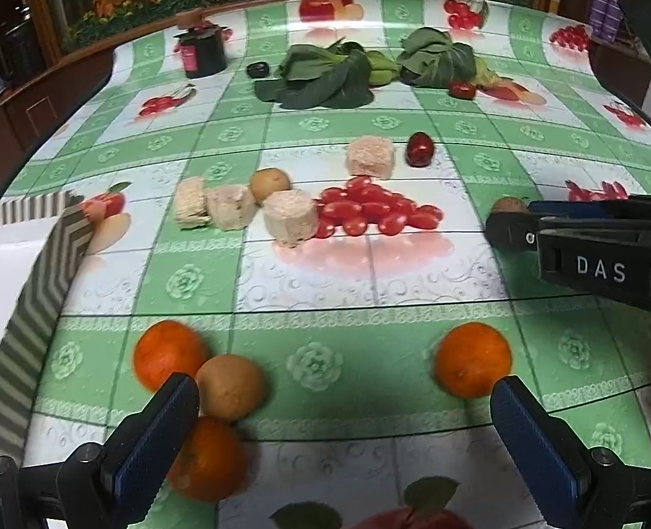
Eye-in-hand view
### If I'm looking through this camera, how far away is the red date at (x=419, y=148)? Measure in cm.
Close to 22.5 cm.

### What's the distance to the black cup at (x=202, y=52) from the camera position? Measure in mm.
The black cup at (x=202, y=52) sits about 369 mm away.

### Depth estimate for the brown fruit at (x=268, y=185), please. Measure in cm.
19.9 cm or so.

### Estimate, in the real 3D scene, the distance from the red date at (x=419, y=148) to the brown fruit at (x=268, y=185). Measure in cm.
It comes to 10.2 cm.

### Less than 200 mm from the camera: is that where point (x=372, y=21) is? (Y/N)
N

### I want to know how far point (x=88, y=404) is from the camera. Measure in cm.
13.7 cm.

